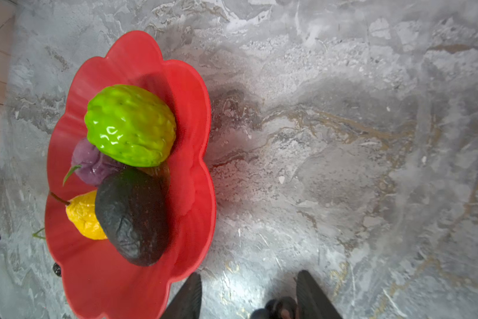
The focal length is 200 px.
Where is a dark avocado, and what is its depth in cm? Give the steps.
Location: (130, 212)
Opposite edges: (120, 171), (145, 265)
Size in the image = √((145 − 120)² + (265 − 171)²) = 97 px
Real size ≈ 8.6 cm
Depth = focal length × real size / size in the image = 200 × 8.6 / 97 = 17.7 cm
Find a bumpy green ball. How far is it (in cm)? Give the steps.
Location: (128, 118)
Opposite edges: (117, 160), (143, 89)
Size in the image = √((143 − 117)² + (160 − 89)²) = 76 px
Real size ≈ 6.4 cm
Depth = focal length × real size / size in the image = 200 × 6.4 / 76 = 16.8 cm
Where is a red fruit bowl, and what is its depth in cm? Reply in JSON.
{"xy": [120, 291], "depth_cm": 19.0}
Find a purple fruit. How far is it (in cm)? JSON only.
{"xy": [93, 166], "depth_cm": 20.2}
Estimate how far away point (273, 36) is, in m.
0.174
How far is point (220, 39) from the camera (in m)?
0.200
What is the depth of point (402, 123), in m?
0.129
